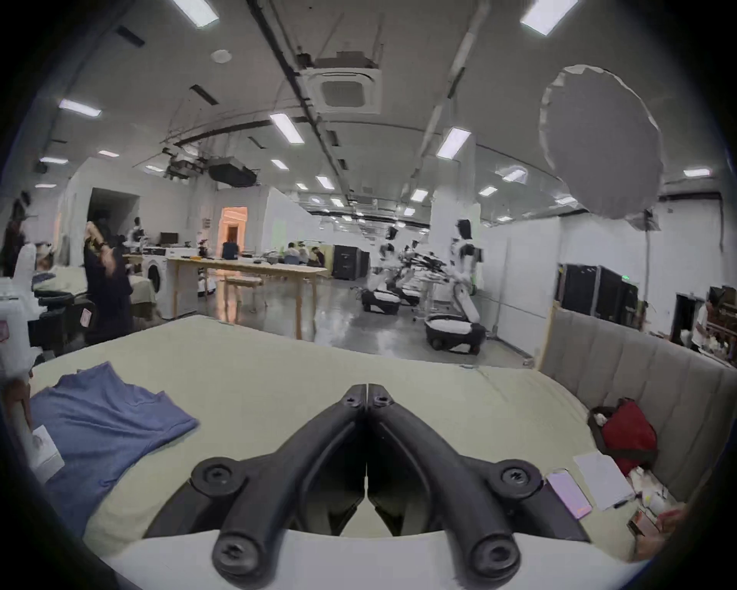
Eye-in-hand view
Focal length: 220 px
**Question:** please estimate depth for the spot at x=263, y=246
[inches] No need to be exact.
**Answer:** 255 inches.

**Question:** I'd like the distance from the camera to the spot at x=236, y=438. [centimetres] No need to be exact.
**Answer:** 36 centimetres.

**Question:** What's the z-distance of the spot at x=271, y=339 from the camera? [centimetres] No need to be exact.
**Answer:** 98 centimetres.

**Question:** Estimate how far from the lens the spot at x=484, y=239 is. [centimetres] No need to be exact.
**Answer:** 352 centimetres.

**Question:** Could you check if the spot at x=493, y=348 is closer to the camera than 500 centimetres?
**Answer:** Yes.

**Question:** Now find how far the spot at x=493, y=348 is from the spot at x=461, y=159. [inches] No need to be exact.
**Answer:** 215 inches.

